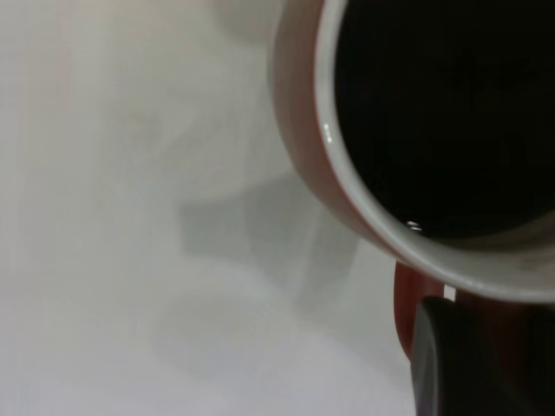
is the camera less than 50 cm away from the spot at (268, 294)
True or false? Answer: True
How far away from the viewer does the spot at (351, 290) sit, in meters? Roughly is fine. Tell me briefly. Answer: The camera sees the spot at (351, 290) at a depth of 0.23 m.
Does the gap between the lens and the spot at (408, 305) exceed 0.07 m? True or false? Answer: True
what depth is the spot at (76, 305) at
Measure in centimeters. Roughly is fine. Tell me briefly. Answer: The spot at (76, 305) lies at roughly 24 cm from the camera.
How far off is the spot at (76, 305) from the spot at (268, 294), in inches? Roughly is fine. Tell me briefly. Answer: Straight-line distance, the spot at (268, 294) to the spot at (76, 305): 3 in.
